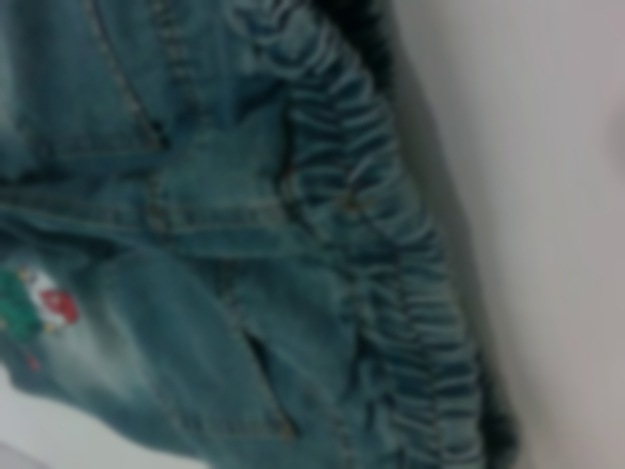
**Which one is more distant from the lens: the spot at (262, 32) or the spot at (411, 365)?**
spot at (411, 365)

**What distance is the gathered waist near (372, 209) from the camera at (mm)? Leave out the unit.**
220

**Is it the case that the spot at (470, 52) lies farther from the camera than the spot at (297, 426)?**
No

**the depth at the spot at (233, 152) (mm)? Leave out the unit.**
241

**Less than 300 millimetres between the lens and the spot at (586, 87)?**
Yes

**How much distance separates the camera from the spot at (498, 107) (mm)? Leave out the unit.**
203

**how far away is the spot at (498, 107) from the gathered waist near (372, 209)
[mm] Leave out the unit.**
52

